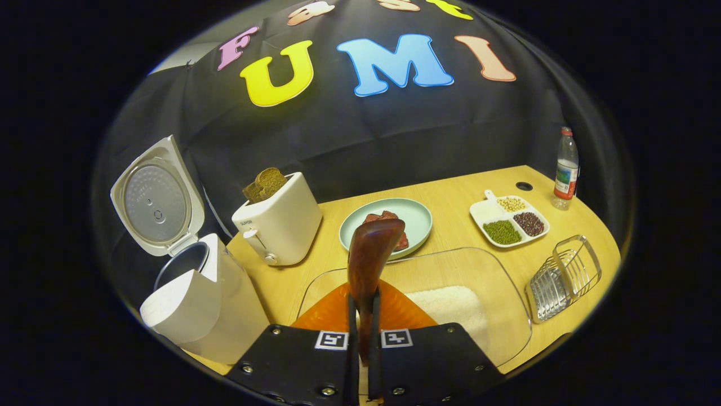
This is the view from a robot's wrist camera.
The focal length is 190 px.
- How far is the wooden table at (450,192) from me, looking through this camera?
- 47.0 cm
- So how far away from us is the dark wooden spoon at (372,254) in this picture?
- 8.9 cm
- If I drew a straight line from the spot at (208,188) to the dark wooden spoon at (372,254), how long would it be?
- 99.9 cm
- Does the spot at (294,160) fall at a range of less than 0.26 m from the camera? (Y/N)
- N
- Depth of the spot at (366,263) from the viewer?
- 9.1 cm
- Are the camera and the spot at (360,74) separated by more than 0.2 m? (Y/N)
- Y
